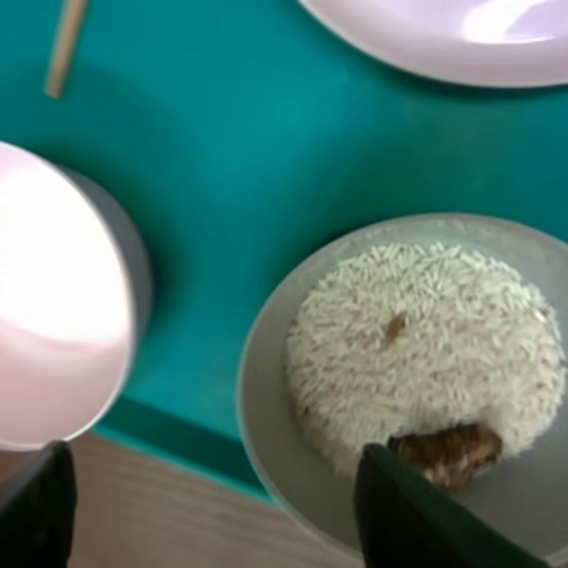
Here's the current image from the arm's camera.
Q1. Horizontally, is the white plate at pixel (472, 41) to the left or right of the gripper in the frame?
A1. right

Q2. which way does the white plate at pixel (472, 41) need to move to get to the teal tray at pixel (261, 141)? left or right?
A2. left

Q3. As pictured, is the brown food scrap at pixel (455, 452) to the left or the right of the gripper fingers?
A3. right

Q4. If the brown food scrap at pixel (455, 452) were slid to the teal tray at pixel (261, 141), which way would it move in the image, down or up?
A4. up

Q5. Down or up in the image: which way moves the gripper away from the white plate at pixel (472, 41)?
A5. down

